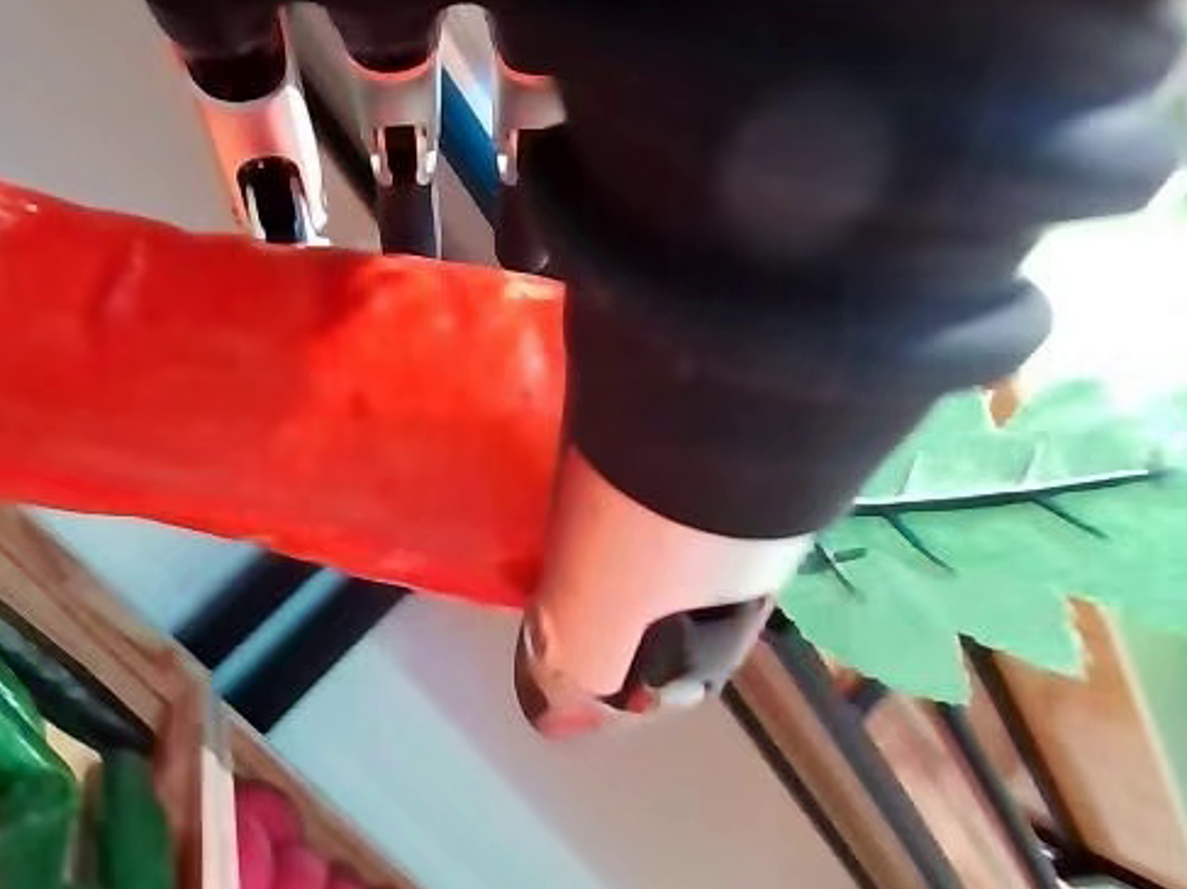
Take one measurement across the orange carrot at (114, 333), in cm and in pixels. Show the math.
Actual span ≈ 5.0 cm
Edges: (80, 511), (137, 217)
Span in the image = √((137 − 80)² + (511 − 217)²) = 299 px
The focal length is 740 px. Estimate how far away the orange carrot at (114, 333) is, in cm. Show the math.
Depth = focal length × actual span / span in the image = 740 × 5.0 / 299 = 12.4 cm
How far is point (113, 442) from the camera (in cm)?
11.6
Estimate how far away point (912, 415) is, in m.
0.066
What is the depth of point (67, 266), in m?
0.118
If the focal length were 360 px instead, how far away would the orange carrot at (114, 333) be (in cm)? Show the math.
Depth = focal length × actual span / span in the image = 360 × 5.0 / 299 = 6.0 cm
